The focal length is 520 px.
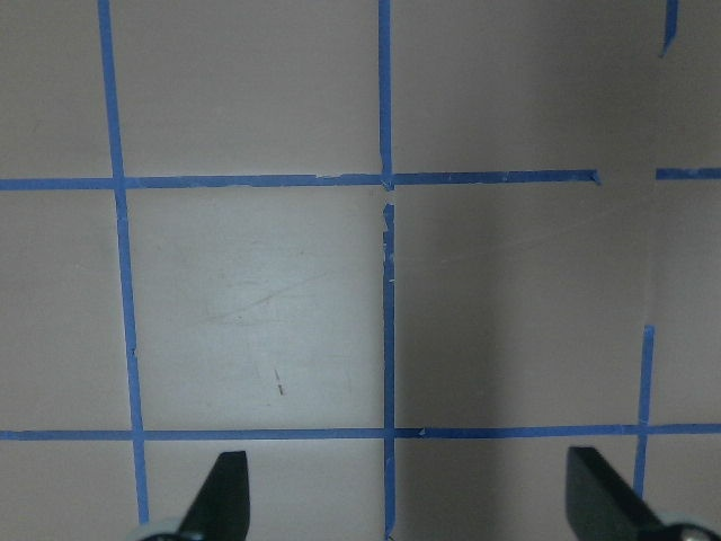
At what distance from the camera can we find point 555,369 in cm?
48.5

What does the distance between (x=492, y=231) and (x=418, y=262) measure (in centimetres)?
7.1

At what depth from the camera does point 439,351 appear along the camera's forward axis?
483mm

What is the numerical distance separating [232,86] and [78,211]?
0.584 ft

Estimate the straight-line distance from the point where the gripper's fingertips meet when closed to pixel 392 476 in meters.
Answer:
0.369

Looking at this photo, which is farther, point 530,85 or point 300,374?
point 300,374

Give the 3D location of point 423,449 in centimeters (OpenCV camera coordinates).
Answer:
(5.7, 16.8, 49.7)

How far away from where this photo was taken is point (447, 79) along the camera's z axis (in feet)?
1.470

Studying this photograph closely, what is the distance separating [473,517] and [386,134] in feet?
1.222

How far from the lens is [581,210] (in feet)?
1.519

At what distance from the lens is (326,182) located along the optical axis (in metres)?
0.461

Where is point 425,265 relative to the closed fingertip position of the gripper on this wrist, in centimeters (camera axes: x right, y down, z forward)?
(4.3, -6.4, 31.1)

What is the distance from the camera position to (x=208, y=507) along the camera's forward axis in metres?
0.116

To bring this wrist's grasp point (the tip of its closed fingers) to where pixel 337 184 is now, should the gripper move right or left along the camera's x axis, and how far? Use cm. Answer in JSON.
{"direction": "left", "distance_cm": 3.5}

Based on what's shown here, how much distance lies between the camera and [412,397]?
0.490 metres

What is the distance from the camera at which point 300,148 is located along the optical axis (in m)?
0.457

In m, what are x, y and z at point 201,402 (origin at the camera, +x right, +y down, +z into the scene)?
(-0.153, 0.123, 0.493)

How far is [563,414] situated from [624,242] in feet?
0.550

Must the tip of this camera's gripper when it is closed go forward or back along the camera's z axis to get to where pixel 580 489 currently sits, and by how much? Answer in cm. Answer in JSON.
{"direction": "back", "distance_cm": 2.5}

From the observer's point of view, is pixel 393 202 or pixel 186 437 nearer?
pixel 393 202

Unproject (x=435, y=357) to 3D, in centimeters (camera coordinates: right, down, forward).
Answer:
(6.7, 7.9, 48.4)

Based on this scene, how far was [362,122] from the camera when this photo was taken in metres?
0.454

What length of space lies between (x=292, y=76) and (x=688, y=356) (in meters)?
0.439

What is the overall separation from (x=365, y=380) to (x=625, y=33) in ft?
1.240
